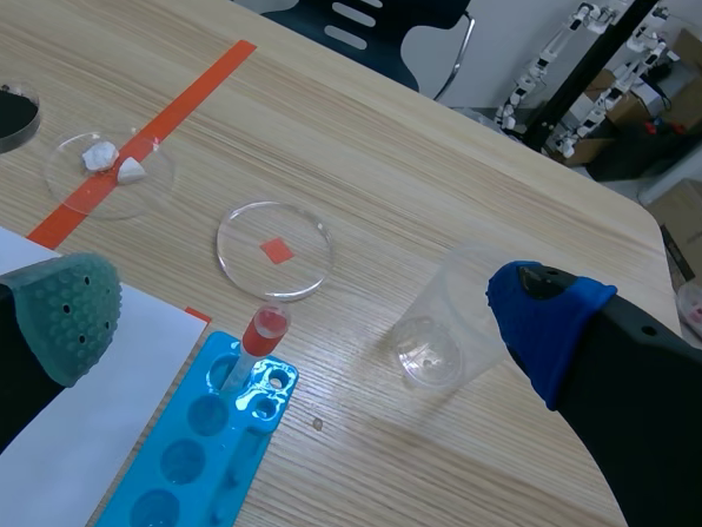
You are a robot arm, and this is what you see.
**Question:** Quick one: how much further out is the spot at [217, 475] than the red-topped tube at [262, 335] in centimeters? Digits only.
**Answer:** 3.0

**Question:** Please identify which of the spot at [633, 52] and the spot at [439, 162] is nearest the camera.
**Answer:** spot at [439, 162]

**Question:** In terms of distance from the camera, does the spot at [164, 222] exceed the spot at [496, 124]? Return a boolean.
**Answer:** False

**Question:** Is it the spot at [593, 94] or the spot at [94, 86] that's closer to the camera?
**Answer:** spot at [94, 86]

